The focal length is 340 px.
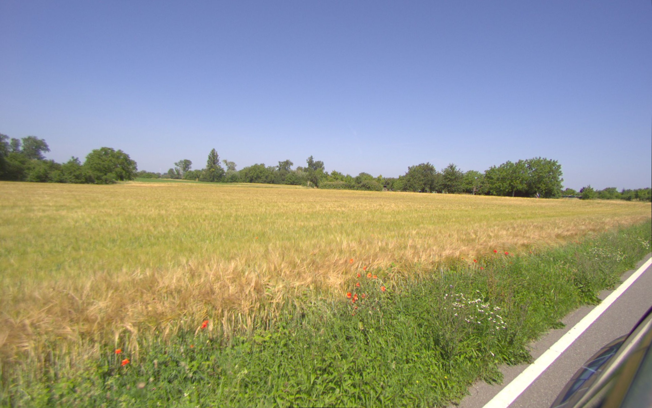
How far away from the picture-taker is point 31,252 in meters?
6.93

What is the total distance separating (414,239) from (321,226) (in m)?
4.15

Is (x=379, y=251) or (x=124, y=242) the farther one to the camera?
(x=124, y=242)

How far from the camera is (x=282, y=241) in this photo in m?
8.42

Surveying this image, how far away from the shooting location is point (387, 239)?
976cm

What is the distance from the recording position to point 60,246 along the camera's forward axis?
7.47 meters

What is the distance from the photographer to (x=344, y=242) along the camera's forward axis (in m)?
8.40

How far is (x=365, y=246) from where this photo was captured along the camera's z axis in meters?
7.54

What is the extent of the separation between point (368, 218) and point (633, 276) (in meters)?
10.0

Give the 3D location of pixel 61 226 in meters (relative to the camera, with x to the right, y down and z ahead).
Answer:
(-8.09, 0.78, 10.48)

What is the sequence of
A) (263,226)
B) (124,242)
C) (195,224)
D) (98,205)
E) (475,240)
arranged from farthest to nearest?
1. (98,205)
2. (263,226)
3. (195,224)
4. (475,240)
5. (124,242)

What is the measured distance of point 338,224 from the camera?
13.5 meters

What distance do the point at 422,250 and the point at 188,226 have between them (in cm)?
719

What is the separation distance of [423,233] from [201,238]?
6696 millimetres

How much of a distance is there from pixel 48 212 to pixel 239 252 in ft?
35.5

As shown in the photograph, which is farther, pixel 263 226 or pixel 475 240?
pixel 263 226

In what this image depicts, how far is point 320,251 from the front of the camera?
23.0 feet

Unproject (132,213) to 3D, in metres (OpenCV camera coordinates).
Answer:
(-7.51, 0.52, 13.38)

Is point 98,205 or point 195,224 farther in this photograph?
point 98,205

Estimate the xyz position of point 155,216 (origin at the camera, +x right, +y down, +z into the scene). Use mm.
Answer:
(-6319, 604, 12815)

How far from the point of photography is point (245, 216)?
1497cm

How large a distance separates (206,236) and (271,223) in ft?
12.0

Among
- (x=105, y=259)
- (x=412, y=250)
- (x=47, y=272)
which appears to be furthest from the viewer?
(x=412, y=250)
